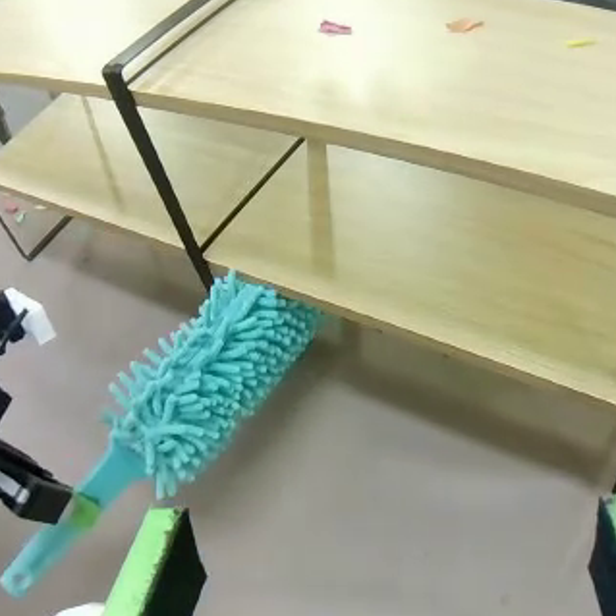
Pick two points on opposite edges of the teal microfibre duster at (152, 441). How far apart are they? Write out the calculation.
Real span ≈ 8.4 cm
Endpoints: (117, 406), (191, 480)
Span in pixels = √((191 − 117)² + (480 − 406)²) = 105 px
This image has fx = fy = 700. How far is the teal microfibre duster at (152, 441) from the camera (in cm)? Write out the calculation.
Depth = focal length × real span ÷ span in pixels = 700 × 8.4 ÷ 105 = 56.0 cm
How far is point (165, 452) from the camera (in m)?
0.517
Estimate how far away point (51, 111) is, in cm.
82.8
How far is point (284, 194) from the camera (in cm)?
64.1
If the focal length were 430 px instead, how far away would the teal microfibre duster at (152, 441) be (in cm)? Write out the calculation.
Depth = focal length × real span ÷ span in pixels = 430 × 8.4 ÷ 105 = 34.4 cm
